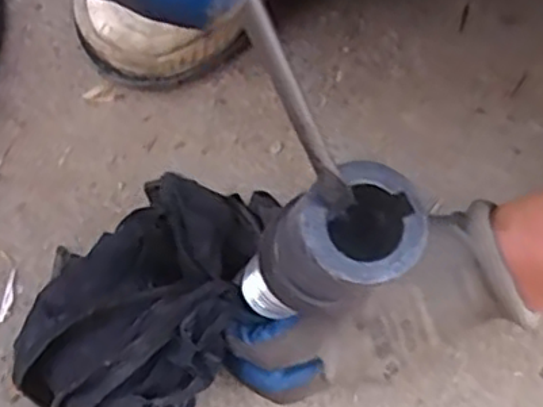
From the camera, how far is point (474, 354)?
465 millimetres

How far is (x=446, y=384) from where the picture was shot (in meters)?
0.46

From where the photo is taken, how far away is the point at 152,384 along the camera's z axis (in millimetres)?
382

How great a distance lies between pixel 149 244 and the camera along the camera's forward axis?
40.2 cm

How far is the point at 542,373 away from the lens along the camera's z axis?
1.523ft

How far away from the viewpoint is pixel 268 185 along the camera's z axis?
48.6cm

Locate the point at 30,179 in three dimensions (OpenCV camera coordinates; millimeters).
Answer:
(-152, -14, 470)

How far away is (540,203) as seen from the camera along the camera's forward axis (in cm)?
38.1

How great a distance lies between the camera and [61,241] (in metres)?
0.46

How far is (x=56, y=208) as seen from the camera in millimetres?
465
